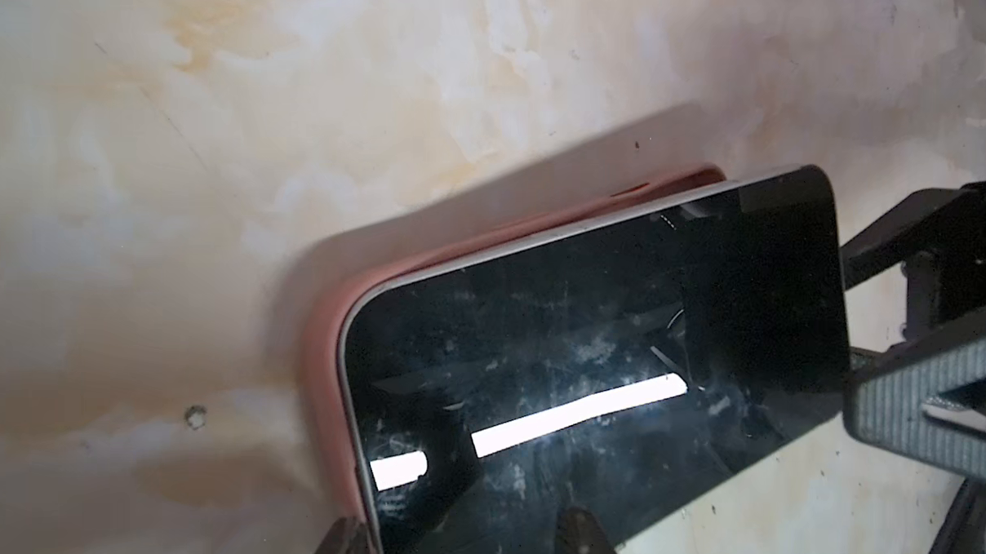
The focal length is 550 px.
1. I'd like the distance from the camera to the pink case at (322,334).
approx. 10.2 centimeters
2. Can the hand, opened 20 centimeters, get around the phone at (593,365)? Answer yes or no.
yes
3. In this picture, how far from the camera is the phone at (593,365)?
approx. 12.3 centimeters
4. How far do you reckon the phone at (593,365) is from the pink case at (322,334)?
approx. 6.1 centimeters
